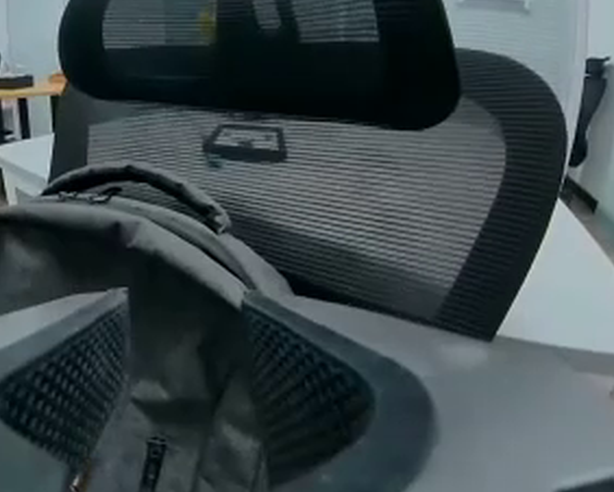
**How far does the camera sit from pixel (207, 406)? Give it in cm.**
21.3 cm

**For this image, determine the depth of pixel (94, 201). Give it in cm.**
19.4 cm

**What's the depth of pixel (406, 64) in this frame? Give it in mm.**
179 mm

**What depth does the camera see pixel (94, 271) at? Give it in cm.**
19.3 cm

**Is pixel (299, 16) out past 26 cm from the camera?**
no

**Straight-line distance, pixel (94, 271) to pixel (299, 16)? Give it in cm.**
23.0 cm

